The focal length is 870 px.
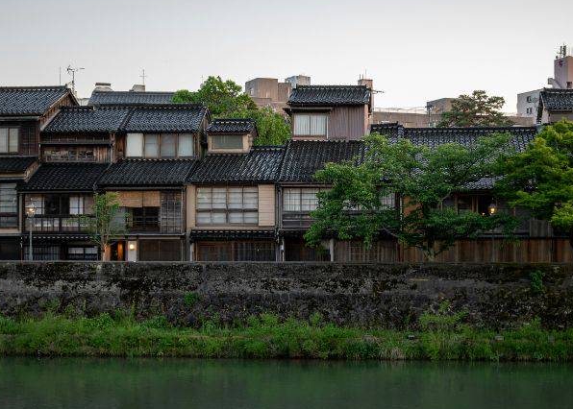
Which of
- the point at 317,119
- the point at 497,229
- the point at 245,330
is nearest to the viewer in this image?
the point at 245,330

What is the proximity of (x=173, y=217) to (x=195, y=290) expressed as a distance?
1059cm

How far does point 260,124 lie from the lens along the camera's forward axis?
55.6 metres

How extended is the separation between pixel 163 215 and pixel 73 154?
659 cm

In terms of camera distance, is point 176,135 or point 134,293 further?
point 176,135

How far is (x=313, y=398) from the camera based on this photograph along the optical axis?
25.0 metres

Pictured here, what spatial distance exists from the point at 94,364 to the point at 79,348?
1188 millimetres

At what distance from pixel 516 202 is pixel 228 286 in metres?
11.5

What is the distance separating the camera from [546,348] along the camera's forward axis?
95.6 feet

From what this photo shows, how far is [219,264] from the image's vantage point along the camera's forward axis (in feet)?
104

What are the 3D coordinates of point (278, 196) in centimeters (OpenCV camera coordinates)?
(-39, -39, 4120)

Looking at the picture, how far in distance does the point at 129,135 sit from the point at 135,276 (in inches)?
557

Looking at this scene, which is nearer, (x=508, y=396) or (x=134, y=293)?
(x=508, y=396)

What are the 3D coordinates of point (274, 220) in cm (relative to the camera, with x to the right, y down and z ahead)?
(-57, 76, 4130)

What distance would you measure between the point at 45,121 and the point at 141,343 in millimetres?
19435

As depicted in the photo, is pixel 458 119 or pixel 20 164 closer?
pixel 20 164

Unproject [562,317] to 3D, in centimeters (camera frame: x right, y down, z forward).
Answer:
(967, 396, 3051)

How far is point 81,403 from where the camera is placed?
24.4 meters

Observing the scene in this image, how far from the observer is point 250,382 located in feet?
88.8

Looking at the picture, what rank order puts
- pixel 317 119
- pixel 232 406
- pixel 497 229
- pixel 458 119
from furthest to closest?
pixel 458 119 → pixel 317 119 → pixel 497 229 → pixel 232 406

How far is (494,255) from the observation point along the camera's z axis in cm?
3832

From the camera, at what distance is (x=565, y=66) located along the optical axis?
61564 mm

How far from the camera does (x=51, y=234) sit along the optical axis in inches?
1650
